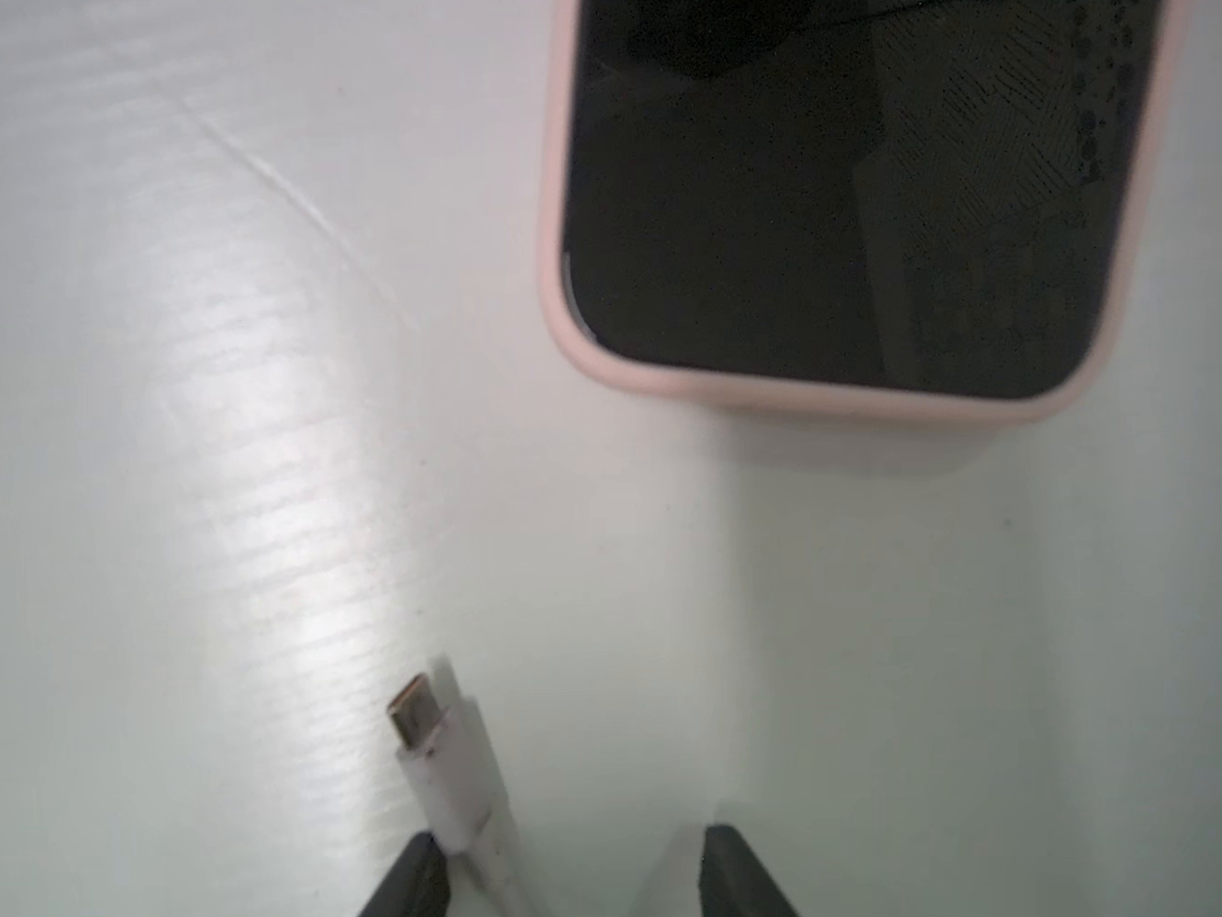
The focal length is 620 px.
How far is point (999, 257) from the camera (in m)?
0.083
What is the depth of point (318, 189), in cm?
8.4
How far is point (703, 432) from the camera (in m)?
0.091
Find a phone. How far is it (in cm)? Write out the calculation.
Location: (849, 164)
Edge pixels: (544, 185), (1142, 200)
Apparent size = sqrt((1142 - 544)^2 + (200 - 185)^2) = 598 px
Real size: about 8.1 cm
Distance = focal length * real size / apparent size = 620 * 8.1 / 598 = 8.4 cm
